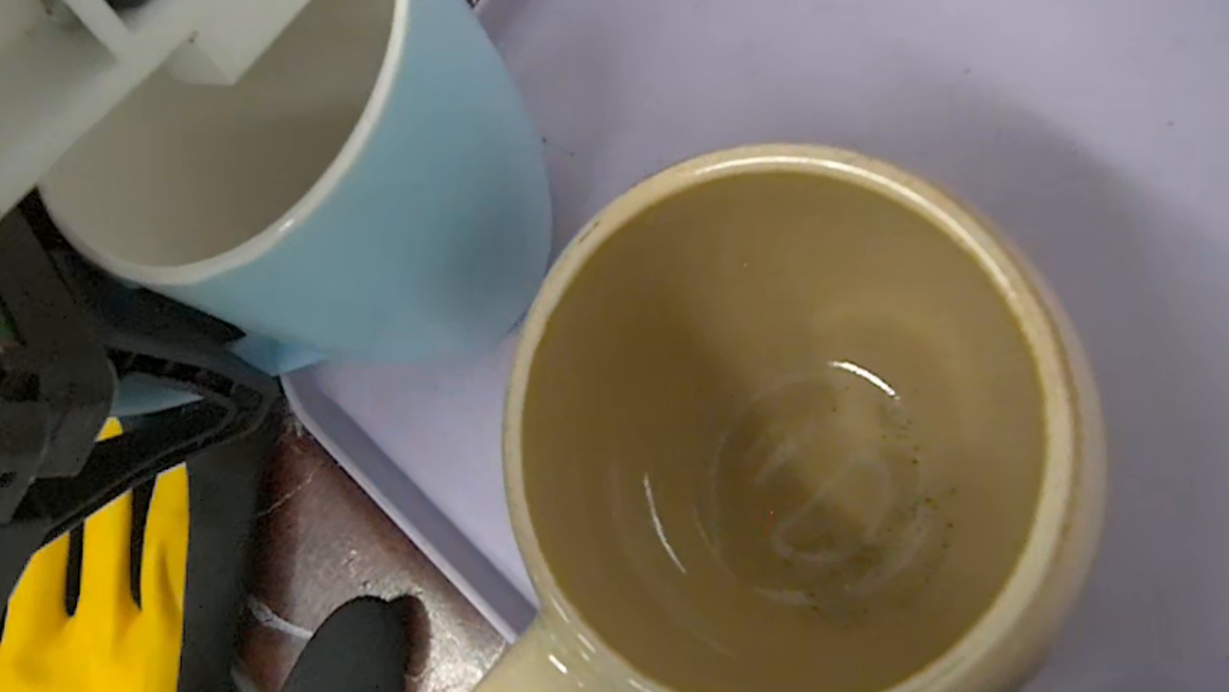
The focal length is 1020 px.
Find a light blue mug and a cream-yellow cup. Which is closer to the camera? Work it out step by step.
Light blue mug: pixel (327, 200), depth ≈ 16.6 cm
Cream-yellow cup: pixel (798, 414), depth ≈ 22.9 cm
Compare the depths: 16.6 < 22.9
Closer: light blue mug
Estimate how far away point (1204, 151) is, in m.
0.218
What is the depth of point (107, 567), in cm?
28.0
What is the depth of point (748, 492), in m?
0.230
